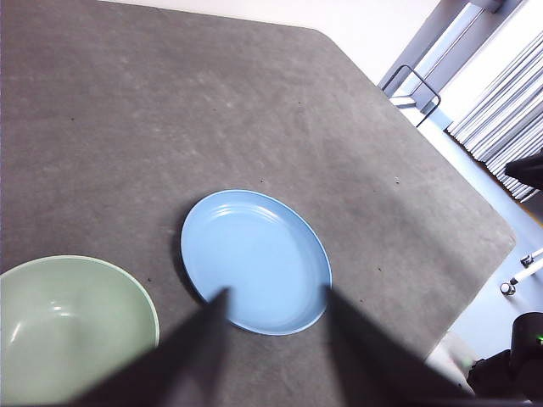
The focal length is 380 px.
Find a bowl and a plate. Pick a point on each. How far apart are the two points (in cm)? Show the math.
Bowl: pixel (72, 326), depth ≈ 34.5 cm
Plate: pixel (254, 258), depth ≈ 47.8 cm
Gap across the image ≈ 16.0 cm
Depth gap = 47.8 - 34.5 = 13.3 cm
Total distance = √(gap across the image² + depth gap²) = √(16.0² + 13.3²) = 20.8 cm
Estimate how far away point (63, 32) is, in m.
0.582
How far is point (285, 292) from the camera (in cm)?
46.5
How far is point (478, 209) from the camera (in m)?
0.891
